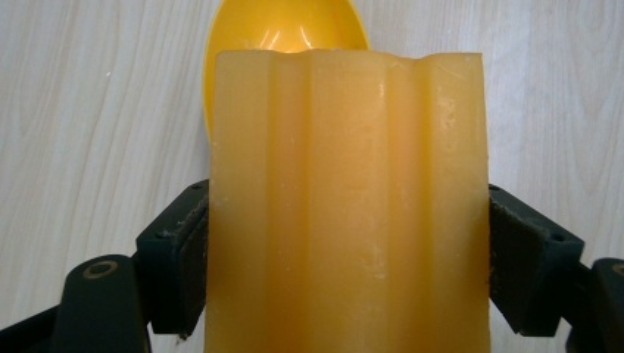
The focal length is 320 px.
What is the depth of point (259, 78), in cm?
7.5
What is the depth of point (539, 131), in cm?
18.2
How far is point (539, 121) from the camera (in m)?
0.182
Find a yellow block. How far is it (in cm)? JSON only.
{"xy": [349, 266], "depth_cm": 7.1}
